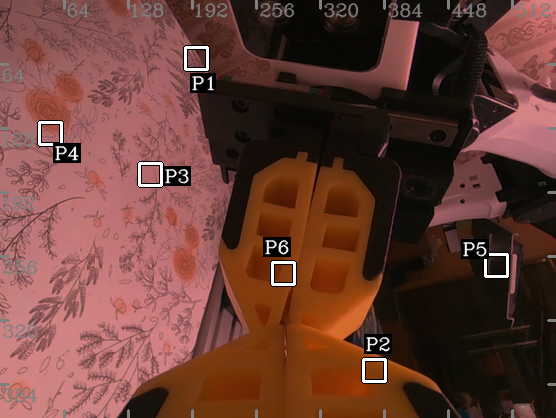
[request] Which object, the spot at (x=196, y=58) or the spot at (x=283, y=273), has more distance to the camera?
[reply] The spot at (x=196, y=58).
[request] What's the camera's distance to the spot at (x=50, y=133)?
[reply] 31.3 centimetres.
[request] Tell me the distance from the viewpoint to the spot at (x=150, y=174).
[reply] 41.7 centimetres.
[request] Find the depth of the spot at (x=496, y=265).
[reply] 81.0 centimetres.
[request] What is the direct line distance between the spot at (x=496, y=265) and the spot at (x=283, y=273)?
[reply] 84.8 centimetres.
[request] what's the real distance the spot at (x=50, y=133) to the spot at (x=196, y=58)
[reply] 35.1 centimetres.
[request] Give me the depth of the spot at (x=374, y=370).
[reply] 6.9 centimetres.
